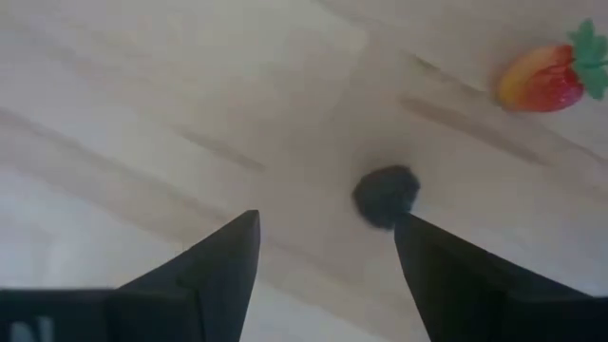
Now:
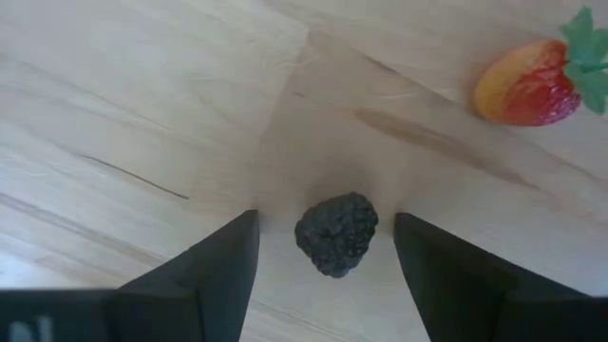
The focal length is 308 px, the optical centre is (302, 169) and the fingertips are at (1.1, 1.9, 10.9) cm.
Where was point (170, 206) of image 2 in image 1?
[247, 172]
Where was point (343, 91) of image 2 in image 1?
[394, 84]
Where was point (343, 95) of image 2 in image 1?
[394, 87]
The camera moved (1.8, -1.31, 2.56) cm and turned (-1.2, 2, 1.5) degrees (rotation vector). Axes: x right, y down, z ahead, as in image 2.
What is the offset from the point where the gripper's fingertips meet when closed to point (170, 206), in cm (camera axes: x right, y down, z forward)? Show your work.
Same point in image 1: (247, 172)
Lens distortion: small
Without the rotation = (247, 172) rotated by (1.2, -2, -1.5) degrees = (236, 167)
Shift in x = 236 − 170 = 66 px
Pixels from centre = 236 − 302 = -66 px
Depth = (focal length × move right − pixels from centre × move ahead) ÷ shift = (308 × 1.8 − (-66) × 2.56) ÷ 66 = (554.4 − (-168.96)) ÷ 66 = 723.36 ÷ 66 = 11.0 cm
Right of the camera = (x − centre x) × depth ÷ focal length = (170 − 302) × 11.0 ÷ 308 = -4.7 cm
Down from the camera = (y − centre y) × depth ÷ focal length = (206 − 169) × 11.0 ÷ 308 = 1.3 cm
Offset = (right, down, depth) − fingertips = (-4.7, 1.3, 11.0) − (1.1, 1.9, 10.9) = (-5.8, -0.6, 0.1) cm
Would the fingertips close on that exact spot? no
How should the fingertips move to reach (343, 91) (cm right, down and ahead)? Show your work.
Same point in image 1: (394, 84)
Lens distortion: small
Without the rotation = (394, 84) rotated by (1.2, -2, -1.5) degrees = (381, 76)
Shift in x = 381 − 343 = 38 px
Pixels from centre = 381 − 302 = 79 px
Depth = (focal length × move right − pixels from centre × move ahead) ÷ shift = (308 × 1.8 − 79 × 2.56) ÷ 38 = (554.4 − 202.24) ÷ 38 = 352.16 ÷ 38 = 9.3 cm
Right of the camera = (x − centre x) × depth ÷ focal length = (343 − 302) × 9.3 ÷ 308 = 1.2 cm
Down from the camera = (y − centre y) × depth ÷ focal length = (91 − 169) × 9.3 ÷ 308 = -2.4 cm
Offset = (right, down, depth) − fingertips = (1.2, -2.4, 9.3) − (1.1, 1.9, 10.9) = (0.1, -4.3, -1.6) cm
Would the fingertips close on that exact spot? no
